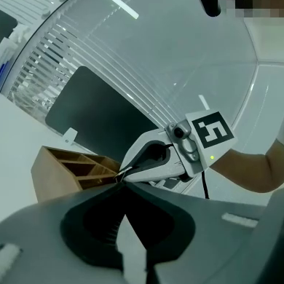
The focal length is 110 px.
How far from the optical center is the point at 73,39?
23.2 cm

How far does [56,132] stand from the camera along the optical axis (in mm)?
314

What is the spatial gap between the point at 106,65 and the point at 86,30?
153mm

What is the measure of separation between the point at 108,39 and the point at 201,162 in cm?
46.5

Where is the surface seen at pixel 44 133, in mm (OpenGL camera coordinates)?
(-304, 19, -264)

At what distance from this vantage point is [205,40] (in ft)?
1.411

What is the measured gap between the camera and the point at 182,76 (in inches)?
18.44

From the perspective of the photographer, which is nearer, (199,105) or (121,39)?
(121,39)

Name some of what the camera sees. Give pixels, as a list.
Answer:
- container (55, 171)

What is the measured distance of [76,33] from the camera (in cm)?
22.8

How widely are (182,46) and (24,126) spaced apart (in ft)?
2.324

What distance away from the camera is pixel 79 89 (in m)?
0.285

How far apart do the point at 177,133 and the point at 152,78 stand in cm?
33.4

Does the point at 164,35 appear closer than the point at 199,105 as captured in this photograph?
Yes

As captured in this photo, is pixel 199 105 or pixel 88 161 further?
pixel 199 105

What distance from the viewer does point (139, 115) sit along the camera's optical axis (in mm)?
405

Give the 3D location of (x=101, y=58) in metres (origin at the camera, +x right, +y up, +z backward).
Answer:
(-0.139, 0.298, -0.305)

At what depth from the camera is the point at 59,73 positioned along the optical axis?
261 millimetres
